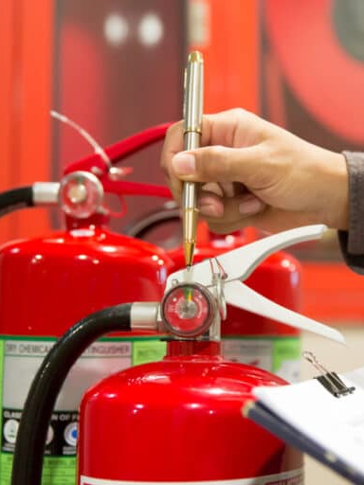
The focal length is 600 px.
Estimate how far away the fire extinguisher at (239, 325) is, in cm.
62.1
